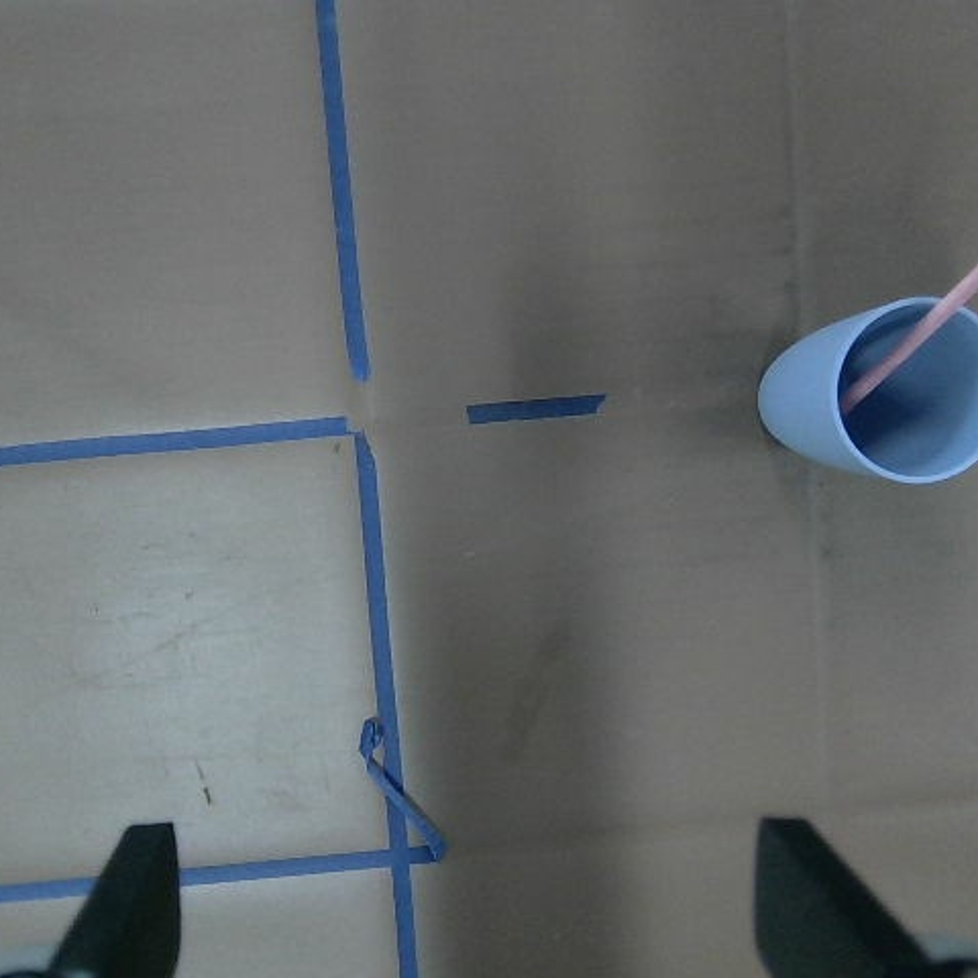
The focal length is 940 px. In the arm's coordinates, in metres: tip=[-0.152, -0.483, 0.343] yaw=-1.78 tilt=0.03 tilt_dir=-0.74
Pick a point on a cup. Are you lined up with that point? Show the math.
Cup: at (938, 412)
Where the gripper would land: (411, 551)
Offset right in the picture: about 0.242 m
Offset up in the picture: about 0.072 m
Picture right, in the arm's axes = (cos(yaw), sin(yaw)) = (cos(-1.78), sin(-1.78)) = (-0.208, -0.978)
Picture up, in the arm's axes = (-sin(yaw), cos(yaw)) = (0.978, -0.208)
Move = offset right * picture right + offset up * picture up = 0.242 * (-0.208, -0.978) + 0.072 * (0.978, -0.208) = (0.020, -0.252) m
Goal = tip + move = (-0.152, -0.483) + (0.020, -0.252) = (-0.132, -0.735) m
Distance to move = sqrt(0.020^2 + (-0.252)^2) = 0.253 m
Lined up (within 0.02 m)? 0.253 >= 0.02, so no
